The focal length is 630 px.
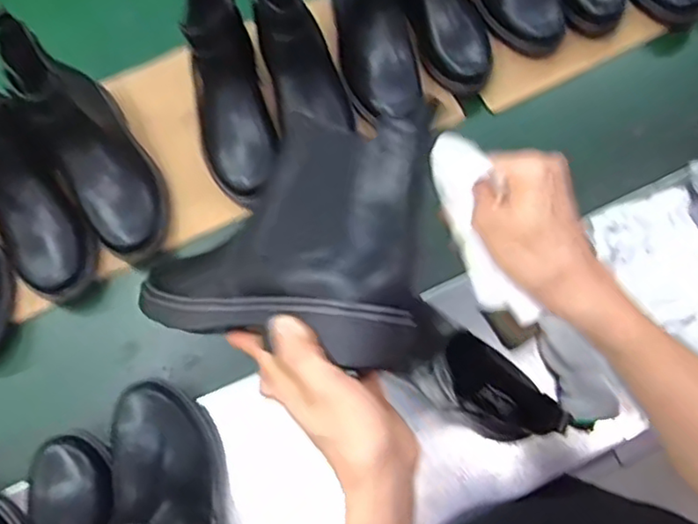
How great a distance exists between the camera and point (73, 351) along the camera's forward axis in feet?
2.523

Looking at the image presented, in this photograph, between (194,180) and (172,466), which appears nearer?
(172,466)

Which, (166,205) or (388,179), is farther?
(166,205)

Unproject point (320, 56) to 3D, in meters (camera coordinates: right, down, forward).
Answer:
(-0.032, -0.241, 0.746)

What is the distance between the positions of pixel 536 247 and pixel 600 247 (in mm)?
343

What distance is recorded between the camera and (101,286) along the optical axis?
2.511 feet

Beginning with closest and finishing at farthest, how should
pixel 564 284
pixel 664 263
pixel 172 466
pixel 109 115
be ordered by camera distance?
pixel 564 284
pixel 172 466
pixel 664 263
pixel 109 115

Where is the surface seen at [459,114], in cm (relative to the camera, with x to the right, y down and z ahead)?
(14.3, -19.0, 79.8)

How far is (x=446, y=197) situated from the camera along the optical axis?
37.9cm

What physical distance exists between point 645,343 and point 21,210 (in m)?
0.654

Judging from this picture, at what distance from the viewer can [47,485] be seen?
2.075 feet

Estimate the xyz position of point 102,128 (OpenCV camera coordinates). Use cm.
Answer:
(-27.6, -15.1, 73.9)

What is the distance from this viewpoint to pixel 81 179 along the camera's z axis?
2.440 ft

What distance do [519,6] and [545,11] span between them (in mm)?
34

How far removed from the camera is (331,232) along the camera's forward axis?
15.33 inches

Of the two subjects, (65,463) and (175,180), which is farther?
(175,180)

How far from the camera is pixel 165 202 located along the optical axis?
79.0cm

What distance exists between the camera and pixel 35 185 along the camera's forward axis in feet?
2.381

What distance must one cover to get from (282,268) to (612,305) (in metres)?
0.202

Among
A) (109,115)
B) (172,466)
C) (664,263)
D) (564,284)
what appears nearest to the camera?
(564,284)

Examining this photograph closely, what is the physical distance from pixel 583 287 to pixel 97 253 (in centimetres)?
58.3

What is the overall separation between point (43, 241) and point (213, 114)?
0.234 meters

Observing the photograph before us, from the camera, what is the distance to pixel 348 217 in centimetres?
38.6
